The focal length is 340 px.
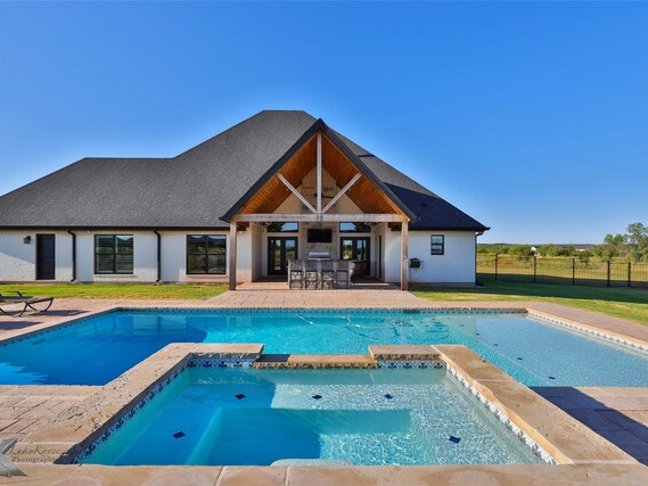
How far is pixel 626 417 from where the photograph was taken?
3.93 m

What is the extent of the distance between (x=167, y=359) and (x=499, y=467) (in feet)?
16.1

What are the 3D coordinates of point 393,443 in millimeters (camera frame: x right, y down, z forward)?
(819, 2346, 4000)

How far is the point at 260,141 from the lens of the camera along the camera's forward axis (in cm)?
2211

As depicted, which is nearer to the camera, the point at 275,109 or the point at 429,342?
the point at 429,342

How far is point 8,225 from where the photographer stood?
17.2 meters

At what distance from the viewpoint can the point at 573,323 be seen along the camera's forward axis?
8577 mm

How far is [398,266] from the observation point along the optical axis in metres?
17.5

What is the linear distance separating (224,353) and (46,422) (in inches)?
100

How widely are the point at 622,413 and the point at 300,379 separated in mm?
4311

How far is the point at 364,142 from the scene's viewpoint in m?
27.5

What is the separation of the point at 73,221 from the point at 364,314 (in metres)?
15.4

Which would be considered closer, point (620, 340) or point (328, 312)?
point (620, 340)

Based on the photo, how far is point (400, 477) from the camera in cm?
254

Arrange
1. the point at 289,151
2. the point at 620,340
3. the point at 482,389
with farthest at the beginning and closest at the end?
the point at 289,151 > the point at 620,340 > the point at 482,389

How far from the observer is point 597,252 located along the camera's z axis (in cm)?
5466

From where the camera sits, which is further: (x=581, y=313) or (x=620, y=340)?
(x=581, y=313)

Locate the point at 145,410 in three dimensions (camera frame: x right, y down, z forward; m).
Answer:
(-2.21, 2.08, 4.37)

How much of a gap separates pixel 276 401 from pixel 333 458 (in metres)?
1.53

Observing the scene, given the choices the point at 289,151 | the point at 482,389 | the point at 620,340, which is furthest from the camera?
the point at 289,151

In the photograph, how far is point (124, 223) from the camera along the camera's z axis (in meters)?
17.1

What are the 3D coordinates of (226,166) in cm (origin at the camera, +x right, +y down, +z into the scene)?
(-573, -449, 2051)

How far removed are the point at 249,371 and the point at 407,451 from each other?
2997 millimetres
